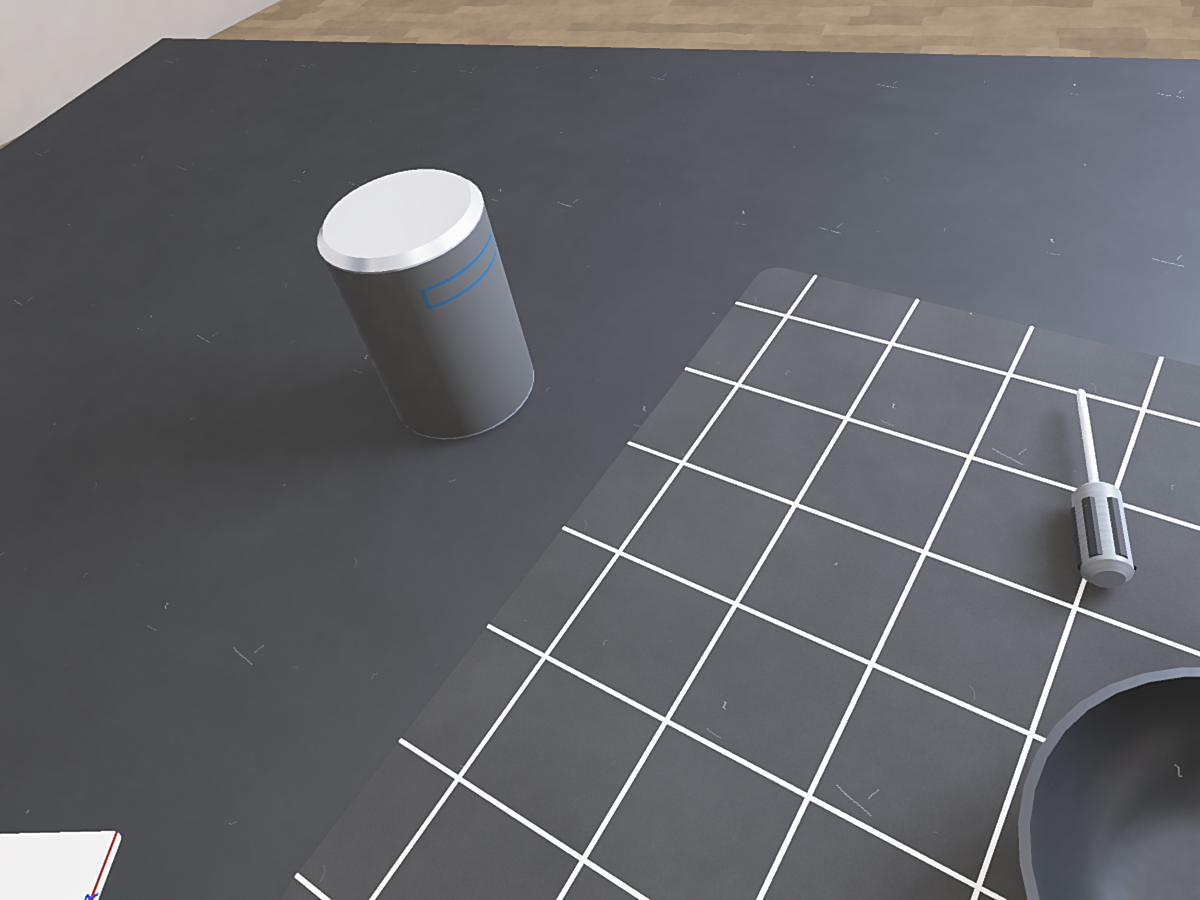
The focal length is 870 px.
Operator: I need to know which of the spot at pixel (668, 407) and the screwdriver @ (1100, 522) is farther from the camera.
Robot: spot at pixel (668, 407)
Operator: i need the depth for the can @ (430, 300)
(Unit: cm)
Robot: 36.7
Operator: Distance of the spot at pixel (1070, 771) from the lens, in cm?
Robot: 26.5
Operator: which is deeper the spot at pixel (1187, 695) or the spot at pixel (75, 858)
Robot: spot at pixel (75, 858)
